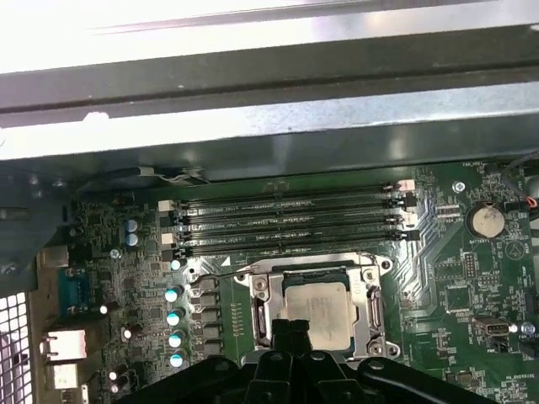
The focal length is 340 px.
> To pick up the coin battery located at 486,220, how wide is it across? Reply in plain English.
To grasp the coin battery located at 486,220, the gripper must open about 2.4 cm.
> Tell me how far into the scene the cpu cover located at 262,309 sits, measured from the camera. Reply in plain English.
The estimated depth of the cpu cover located at 262,309 from the camera is 21.3 cm.
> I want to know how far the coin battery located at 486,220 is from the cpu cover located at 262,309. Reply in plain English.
The coin battery located at 486,220 and the cpu cover located at 262,309 sit about 15.3 cm from each other.
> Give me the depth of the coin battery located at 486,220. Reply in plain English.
The coin battery located at 486,220 lies at roughly 21.0 cm from the camera.
